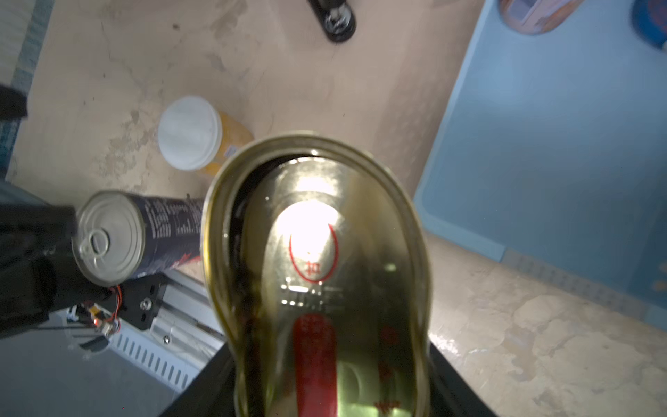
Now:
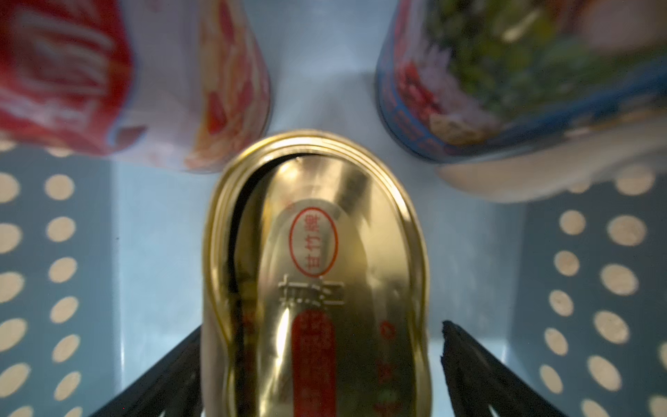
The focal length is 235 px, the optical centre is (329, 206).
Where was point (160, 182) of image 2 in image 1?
[501, 36]
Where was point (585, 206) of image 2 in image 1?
out of view
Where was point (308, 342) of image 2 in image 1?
moved
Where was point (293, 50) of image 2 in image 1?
out of view
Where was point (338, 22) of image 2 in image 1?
out of view
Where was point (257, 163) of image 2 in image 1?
moved
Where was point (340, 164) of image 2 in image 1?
moved
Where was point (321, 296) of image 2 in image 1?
moved
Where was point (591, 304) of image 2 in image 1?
out of view
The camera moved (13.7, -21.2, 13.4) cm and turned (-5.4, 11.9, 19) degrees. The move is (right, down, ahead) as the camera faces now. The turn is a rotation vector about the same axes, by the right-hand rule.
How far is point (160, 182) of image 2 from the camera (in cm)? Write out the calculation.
In image 1: (501, 36)
Lens distortion: small, but non-square pixels can throw off triangulation
Depth ≈ 10.9 cm
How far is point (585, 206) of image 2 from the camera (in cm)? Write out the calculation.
In image 1: out of view, so can't triangulate
Depth ≈ 8.5 cm
